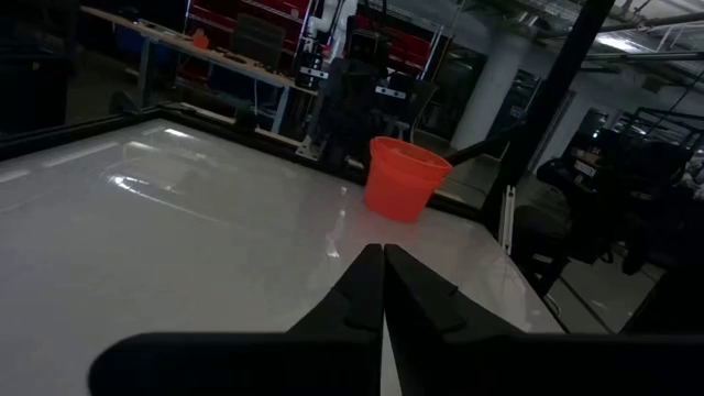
- The point at <59, 136> and the point at <583, 120>: distance, in metres?
- roughly 5.20 metres
- Which of these is closer to the viewer: the point at <587, 31> or the point at <473, 80>?
- the point at <587, 31>
- Quick check: how far is the point at <587, 31> from the point at <430, 240>, in metres?
- roughly 0.51 metres
